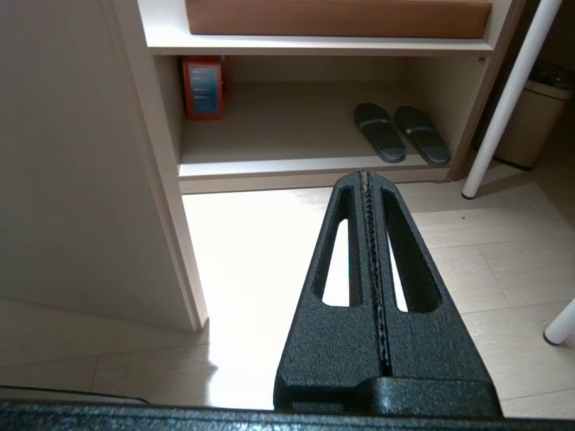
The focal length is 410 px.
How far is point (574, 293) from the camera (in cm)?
100.4
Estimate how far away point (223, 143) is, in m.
1.18
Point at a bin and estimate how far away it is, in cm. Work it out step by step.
Location: (550, 86)
Edge pixels: (512, 166), (559, 67)
Apparent size = sqrt((559 - 512)^2 + (166 - 67)^2) = 110 px
True size ≈ 32.4 cm
Depth = focal length * true size / apparent size = 410 * 32.4 / 110 = 120.8 cm
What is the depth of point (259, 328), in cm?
87.7
